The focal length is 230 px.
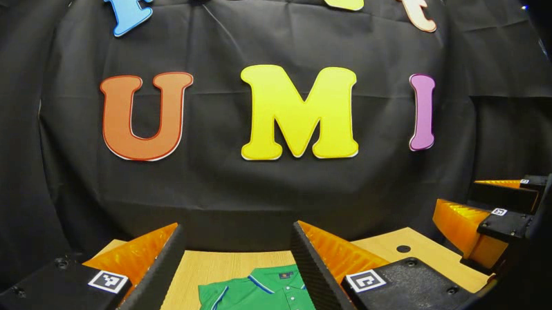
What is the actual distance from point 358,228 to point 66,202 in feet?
3.160

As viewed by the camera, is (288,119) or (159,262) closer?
(159,262)

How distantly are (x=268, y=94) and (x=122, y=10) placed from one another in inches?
25.16

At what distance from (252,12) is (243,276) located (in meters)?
0.857

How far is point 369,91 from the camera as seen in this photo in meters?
0.625

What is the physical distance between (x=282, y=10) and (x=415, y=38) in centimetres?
51.5

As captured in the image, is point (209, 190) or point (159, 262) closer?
point (159, 262)

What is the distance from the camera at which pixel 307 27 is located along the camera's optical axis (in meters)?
0.575

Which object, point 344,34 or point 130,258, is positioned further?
point 344,34

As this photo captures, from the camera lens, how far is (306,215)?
2.061ft

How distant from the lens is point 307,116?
0.594 metres

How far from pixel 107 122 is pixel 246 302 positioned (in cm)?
65.4

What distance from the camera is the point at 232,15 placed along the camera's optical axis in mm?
534

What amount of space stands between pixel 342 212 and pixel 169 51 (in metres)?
0.761

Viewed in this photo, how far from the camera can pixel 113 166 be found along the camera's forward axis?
0.513 meters

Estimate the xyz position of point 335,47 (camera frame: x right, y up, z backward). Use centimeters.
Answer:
(19.7, 36.9, -59.4)

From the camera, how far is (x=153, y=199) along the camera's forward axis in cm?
54.7

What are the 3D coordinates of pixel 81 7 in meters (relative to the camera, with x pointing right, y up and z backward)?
(-0.696, 0.615, -0.383)

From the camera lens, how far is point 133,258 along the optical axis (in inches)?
3.41

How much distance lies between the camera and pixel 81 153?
0.474 metres

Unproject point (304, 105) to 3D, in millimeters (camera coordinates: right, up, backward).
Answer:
(79, 150, -589)
